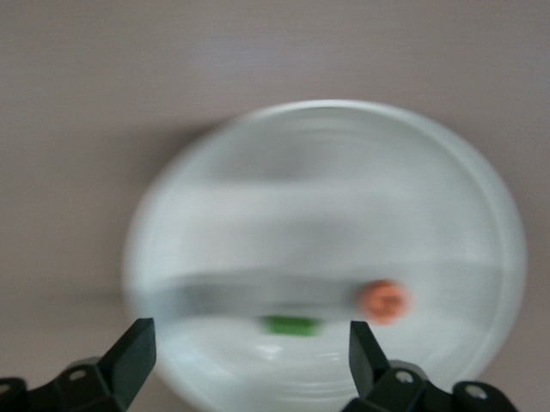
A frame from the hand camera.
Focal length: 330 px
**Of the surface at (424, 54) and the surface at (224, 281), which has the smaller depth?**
surface at (424, 54)

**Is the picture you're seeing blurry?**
Yes, the picture is blurry.

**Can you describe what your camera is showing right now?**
I see a blurry view of a large, round whitish dish holding a small green bar-shaped object and a small round orange object, with my two black gripper fingers at the bottom edge.

